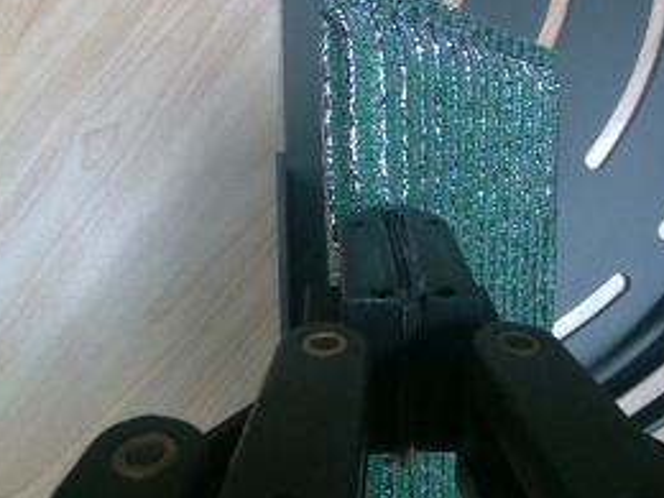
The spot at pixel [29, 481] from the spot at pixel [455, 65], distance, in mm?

211

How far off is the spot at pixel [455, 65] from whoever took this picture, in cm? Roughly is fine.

15

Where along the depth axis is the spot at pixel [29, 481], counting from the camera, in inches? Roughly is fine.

8

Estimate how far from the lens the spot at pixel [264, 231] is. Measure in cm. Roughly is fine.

21

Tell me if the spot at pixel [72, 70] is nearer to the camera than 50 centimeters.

yes

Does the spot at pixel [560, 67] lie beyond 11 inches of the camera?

no

